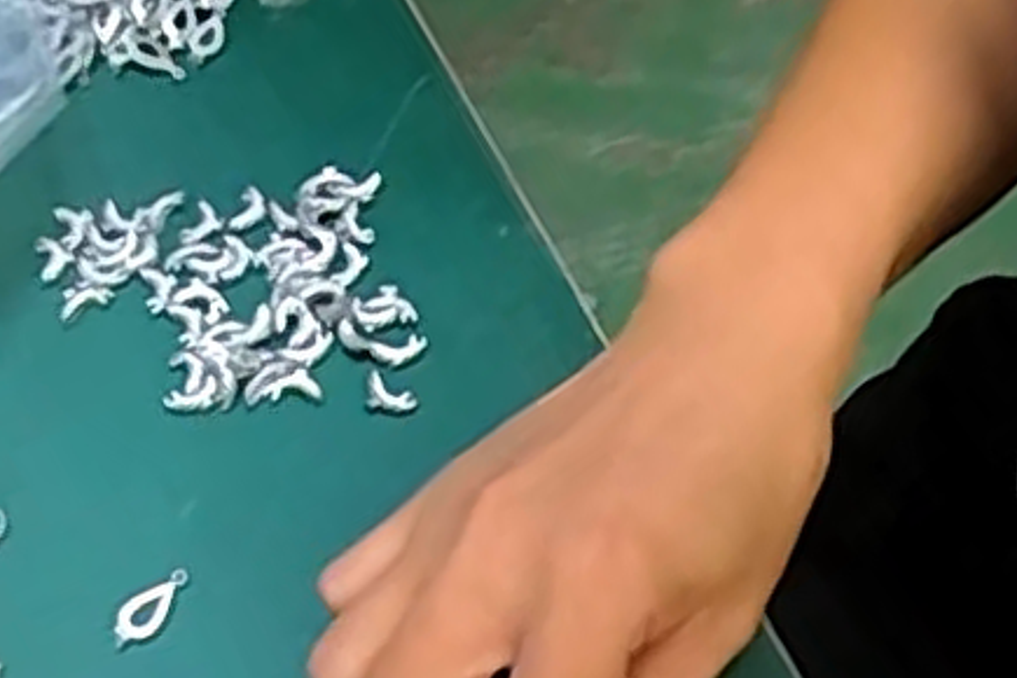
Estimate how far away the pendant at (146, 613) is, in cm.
30.7
